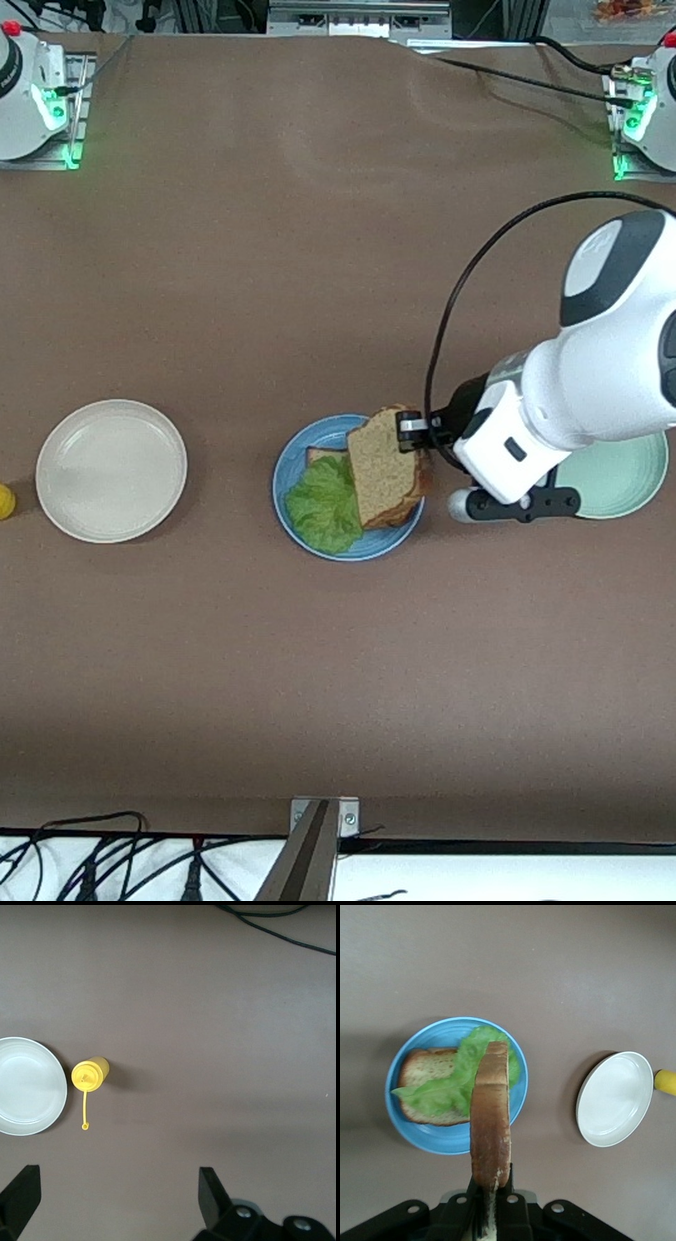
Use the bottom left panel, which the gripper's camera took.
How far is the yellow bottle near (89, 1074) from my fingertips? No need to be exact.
0.25m
